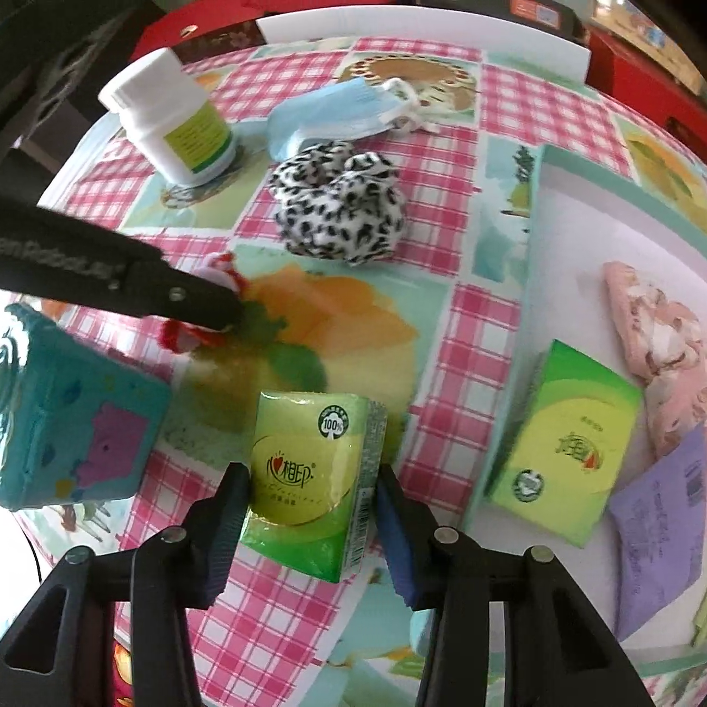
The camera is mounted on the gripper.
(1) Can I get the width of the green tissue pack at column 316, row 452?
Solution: It's about 4.4 cm across.
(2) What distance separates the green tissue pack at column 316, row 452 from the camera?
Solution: About 10.6 cm.
